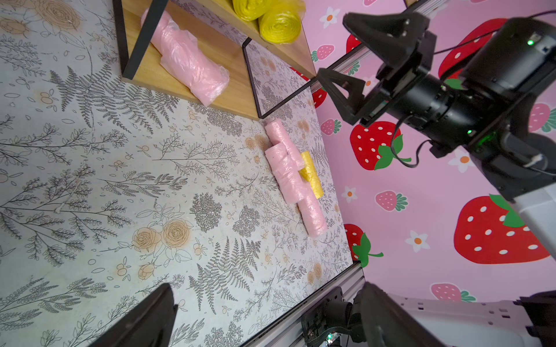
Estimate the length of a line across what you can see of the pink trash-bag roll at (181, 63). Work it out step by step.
Real size ≈ 6.2 cm
Edge pixels: (171, 75), (197, 47)
Size in pixels = √((197 − 171)² + (75 − 47)²) = 38 px
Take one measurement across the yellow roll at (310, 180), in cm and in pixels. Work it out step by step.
Real size ≈ 12.8 cm
Edge pixels: (301, 153), (317, 198)
Size in pixels = √((317 − 301)² + (198 − 153)²) = 48 px
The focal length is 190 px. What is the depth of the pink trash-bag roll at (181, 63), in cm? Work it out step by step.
Depth = focal length × real size ÷ size in pixels = 190 × 6.2 ÷ 38 = 31.0 cm
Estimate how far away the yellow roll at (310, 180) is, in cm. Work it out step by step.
Depth = focal length × real size ÷ size in pixels = 190 × 12.8 ÷ 48 = 50.7 cm
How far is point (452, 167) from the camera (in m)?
0.561
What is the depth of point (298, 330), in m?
0.404
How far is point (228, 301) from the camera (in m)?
0.316
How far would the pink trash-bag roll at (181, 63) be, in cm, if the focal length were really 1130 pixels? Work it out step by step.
Depth = focal length × real size ÷ size in pixels = 1130 × 6.2 ÷ 38 = 184.4 cm
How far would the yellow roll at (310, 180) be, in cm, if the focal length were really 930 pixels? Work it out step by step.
Depth = focal length × real size ÷ size in pixels = 930 × 12.8 ÷ 48 = 248.0 cm
